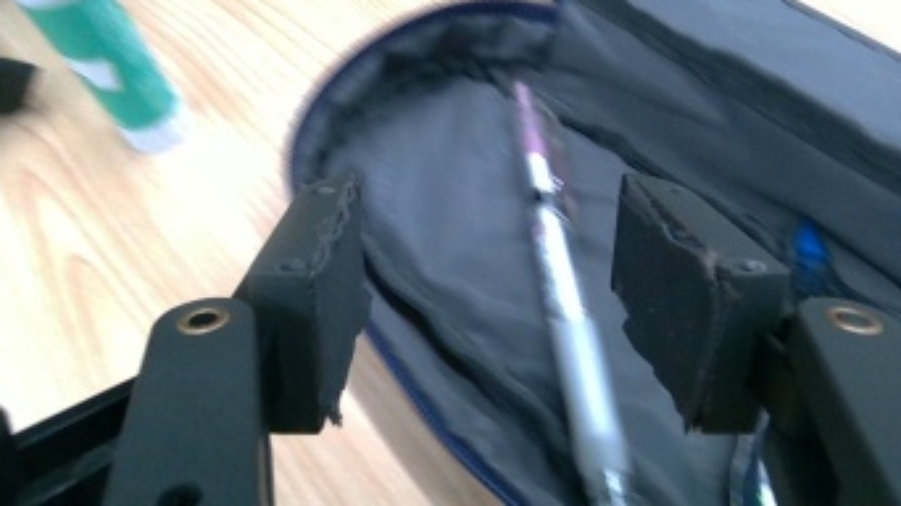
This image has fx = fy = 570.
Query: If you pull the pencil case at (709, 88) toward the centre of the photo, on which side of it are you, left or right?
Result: left
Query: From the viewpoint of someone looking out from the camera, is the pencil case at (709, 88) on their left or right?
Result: right
